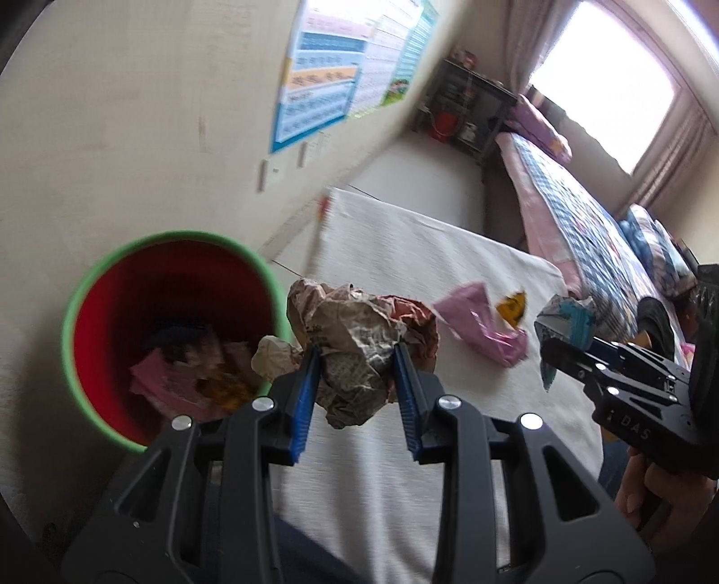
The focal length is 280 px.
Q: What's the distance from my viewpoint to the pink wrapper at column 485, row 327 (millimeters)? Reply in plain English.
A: About 308 millimetres.
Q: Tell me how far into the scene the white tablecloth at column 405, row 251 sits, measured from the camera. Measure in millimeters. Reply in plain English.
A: About 397 millimetres.
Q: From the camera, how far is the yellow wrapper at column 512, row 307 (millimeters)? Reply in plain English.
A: It's about 356 millimetres away.
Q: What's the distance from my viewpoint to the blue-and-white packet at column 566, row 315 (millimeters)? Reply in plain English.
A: Somewhere near 140 millimetres.
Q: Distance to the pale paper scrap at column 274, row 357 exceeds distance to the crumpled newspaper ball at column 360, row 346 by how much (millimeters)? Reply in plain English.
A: 38 millimetres behind.
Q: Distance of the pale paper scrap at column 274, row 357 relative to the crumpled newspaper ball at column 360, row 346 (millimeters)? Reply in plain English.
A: 63 millimetres
